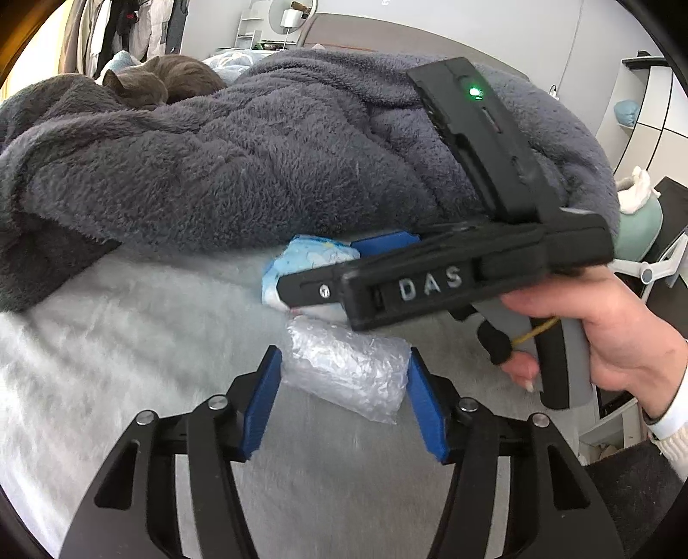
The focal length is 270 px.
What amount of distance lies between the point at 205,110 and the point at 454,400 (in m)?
0.283

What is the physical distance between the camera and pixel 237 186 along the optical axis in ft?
0.509

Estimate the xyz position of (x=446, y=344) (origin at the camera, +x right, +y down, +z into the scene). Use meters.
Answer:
(0.069, 0.039, 0.164)

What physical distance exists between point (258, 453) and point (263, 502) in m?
0.023

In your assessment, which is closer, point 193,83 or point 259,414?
point 259,414

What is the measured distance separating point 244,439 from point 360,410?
6.2 cm

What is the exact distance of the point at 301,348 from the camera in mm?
114

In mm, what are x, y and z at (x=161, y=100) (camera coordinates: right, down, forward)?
(-241, -246, 225)

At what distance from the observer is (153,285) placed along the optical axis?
5.69 inches

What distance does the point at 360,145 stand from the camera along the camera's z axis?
21.1 cm

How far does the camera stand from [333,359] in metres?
0.112

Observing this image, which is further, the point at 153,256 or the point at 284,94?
the point at 284,94

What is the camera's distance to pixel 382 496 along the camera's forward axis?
0.089 metres

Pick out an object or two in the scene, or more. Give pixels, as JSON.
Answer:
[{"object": "crumpled clear plastic wrap", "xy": [346, 370]}, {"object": "white bed cover", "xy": [108, 327]}, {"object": "cat", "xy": [159, 80]}]

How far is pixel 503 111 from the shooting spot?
8.5 cm

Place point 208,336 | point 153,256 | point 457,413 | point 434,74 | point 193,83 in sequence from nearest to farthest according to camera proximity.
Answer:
point 457,413 → point 434,74 → point 208,336 → point 153,256 → point 193,83

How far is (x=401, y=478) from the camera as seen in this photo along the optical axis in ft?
0.316
